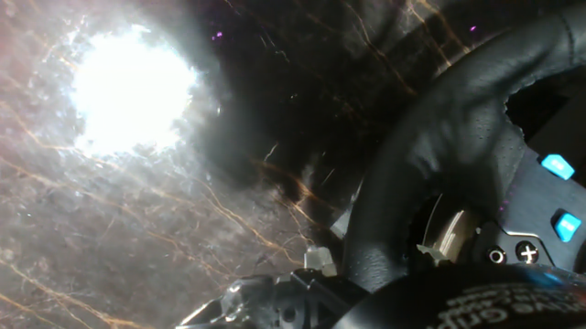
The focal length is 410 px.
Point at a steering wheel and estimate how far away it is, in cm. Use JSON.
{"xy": [452, 151], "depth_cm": 19.9}
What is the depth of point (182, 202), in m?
0.271
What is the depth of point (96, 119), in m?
0.242
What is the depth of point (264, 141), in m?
0.273
